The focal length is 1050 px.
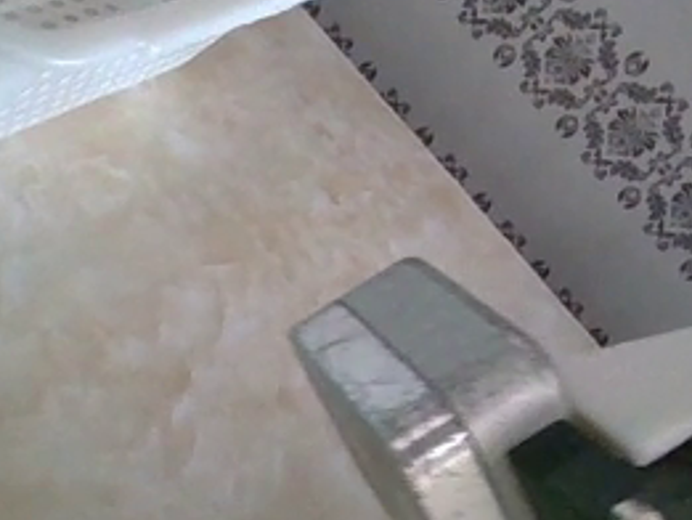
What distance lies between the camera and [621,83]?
0.66 m

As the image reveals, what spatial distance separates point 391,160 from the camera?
608mm

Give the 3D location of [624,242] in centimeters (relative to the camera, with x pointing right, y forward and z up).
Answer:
(17.7, 68.5, 0.9)

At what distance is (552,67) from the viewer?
0.68m

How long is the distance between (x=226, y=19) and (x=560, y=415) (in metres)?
0.27

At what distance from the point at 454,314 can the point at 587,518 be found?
32 mm

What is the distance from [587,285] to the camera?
0.71m

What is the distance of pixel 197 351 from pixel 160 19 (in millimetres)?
136

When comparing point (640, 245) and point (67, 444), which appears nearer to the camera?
point (67, 444)

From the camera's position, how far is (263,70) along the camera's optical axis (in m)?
0.58

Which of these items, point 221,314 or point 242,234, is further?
point 242,234

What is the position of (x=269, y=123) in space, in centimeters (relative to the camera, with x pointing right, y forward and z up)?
(-4.1, 55.1, 7.0)

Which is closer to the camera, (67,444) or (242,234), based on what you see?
(67,444)

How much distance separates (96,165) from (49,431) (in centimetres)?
14.0

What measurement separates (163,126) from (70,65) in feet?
0.61

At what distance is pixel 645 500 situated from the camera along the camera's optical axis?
126 millimetres

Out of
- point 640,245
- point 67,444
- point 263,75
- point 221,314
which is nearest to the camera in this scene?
point 67,444

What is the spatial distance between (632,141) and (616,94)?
0.101 feet

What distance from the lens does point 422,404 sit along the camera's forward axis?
12.7cm

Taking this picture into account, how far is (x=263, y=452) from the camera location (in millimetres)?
405

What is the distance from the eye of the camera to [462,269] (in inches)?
23.00

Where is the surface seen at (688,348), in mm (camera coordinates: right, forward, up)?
(44, 138, -12)

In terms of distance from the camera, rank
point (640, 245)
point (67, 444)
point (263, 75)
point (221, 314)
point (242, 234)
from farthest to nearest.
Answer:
point (640, 245)
point (263, 75)
point (242, 234)
point (221, 314)
point (67, 444)
